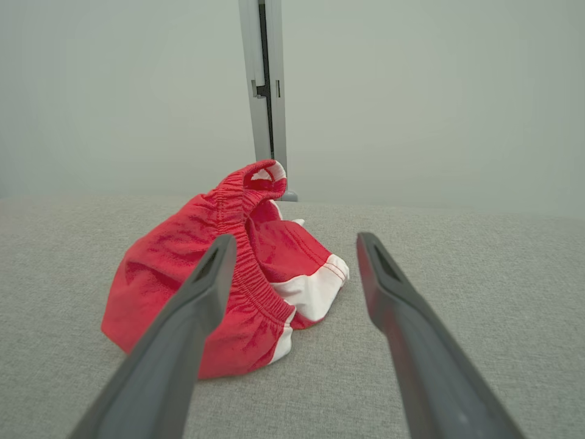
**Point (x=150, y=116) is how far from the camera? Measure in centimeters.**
72.6

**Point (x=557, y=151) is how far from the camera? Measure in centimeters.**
62.4

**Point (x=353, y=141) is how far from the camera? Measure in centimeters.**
68.1

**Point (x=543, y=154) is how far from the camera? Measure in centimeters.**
63.2

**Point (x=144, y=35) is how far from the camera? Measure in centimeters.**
63.3

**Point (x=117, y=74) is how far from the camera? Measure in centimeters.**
68.4

